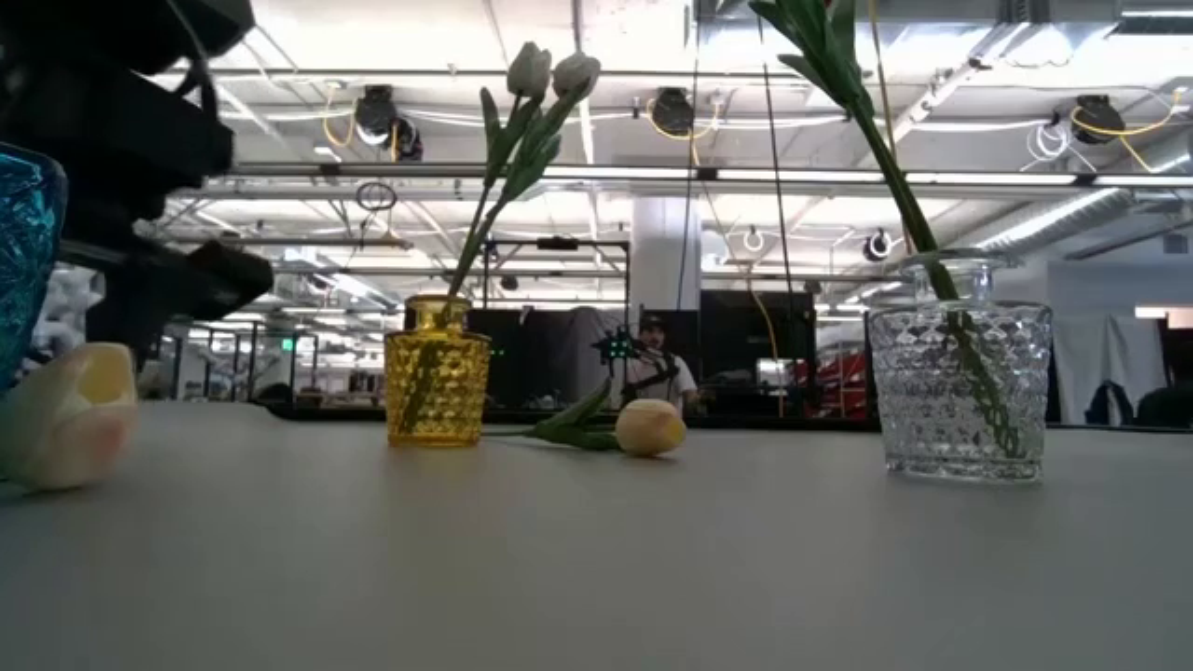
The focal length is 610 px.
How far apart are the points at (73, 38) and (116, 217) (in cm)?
8.7
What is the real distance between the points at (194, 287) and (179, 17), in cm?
12.0
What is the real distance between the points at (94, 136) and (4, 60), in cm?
9.6
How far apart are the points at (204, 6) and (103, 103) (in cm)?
6.9
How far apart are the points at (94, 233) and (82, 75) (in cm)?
7.3
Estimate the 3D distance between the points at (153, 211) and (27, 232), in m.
0.046
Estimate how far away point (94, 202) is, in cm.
27.0
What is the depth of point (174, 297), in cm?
28.8
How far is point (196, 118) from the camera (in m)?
0.259
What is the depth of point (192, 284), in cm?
29.3
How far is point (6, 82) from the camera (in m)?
0.263
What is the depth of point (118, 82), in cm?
23.3
